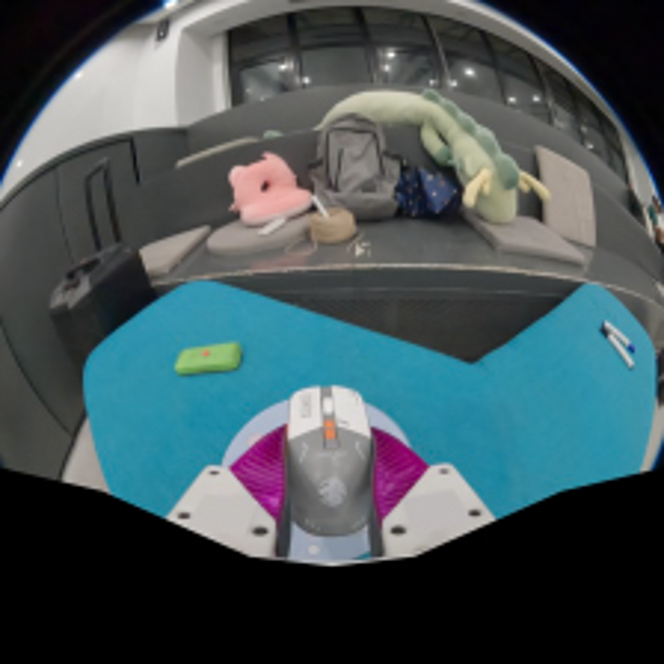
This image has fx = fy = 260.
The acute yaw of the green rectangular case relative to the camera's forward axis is 88 degrees.
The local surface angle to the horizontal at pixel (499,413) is 0 degrees.
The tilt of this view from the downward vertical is 52 degrees.
